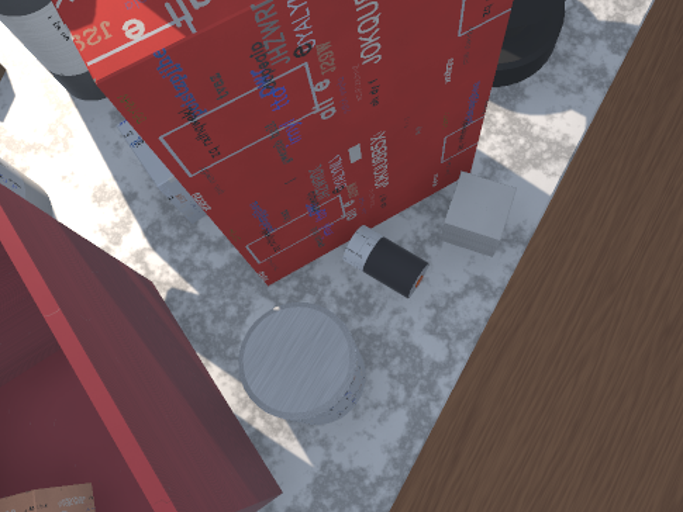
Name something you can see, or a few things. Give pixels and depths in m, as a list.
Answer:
- battery (385, 260): 0.494 m
- can (302, 365): 0.399 m
- box (295, 72): 0.294 m
- cube (478, 214): 0.484 m

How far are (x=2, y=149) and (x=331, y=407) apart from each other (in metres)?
0.391

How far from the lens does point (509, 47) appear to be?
21.06 inches

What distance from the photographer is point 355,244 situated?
0.500 metres

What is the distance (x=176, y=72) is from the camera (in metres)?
0.257

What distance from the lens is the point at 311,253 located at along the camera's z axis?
1.693 ft

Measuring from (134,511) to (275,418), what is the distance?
0.397 ft

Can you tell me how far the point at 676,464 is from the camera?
1.136 m

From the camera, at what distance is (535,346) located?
122.5 centimetres

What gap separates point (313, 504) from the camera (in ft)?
1.571

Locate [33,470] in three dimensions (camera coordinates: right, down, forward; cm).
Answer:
(-23.0, 16.2, 50.4)

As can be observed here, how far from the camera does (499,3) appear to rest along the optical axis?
32.8cm

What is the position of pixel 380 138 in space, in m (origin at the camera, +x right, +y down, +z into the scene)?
(0.025, -0.072, 0.397)
